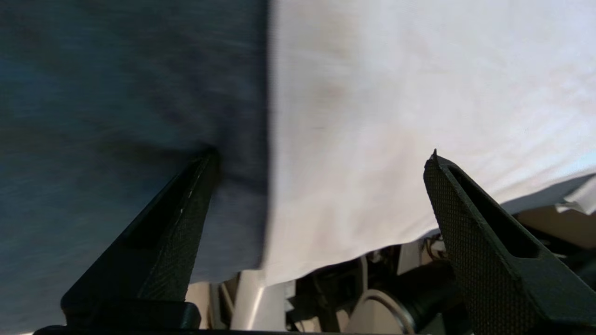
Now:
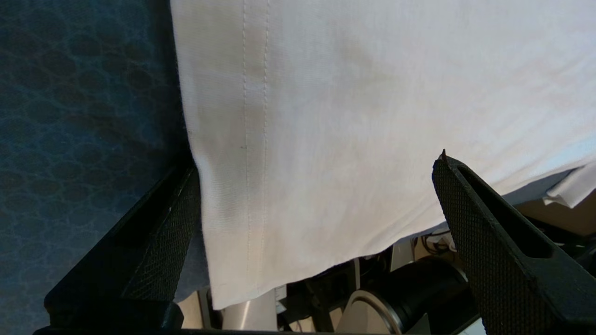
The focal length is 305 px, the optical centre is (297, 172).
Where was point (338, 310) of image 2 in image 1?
[343, 311]
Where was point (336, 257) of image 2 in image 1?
[375, 242]
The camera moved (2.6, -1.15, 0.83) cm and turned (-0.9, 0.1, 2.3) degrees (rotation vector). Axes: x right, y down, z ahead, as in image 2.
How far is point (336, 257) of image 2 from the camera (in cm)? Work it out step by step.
In image 1: (375, 242)
Lens distortion: small
Corrected for the turn = (375, 242) rotated by (0.9, -0.1, -2.3) degrees = (377, 234)
Disparity in x = 377 − 336 = 41 px
Pixels from centre = 377 − 297 = 80 px
Depth = (focal length × move right − pixels from centre × move ahead) ÷ disparity = (305 × 2.6 − 80 × 0.83) ÷ 41 = (793 − 66.4) ÷ 41 = 726.6 ÷ 41 = 17.7 cm
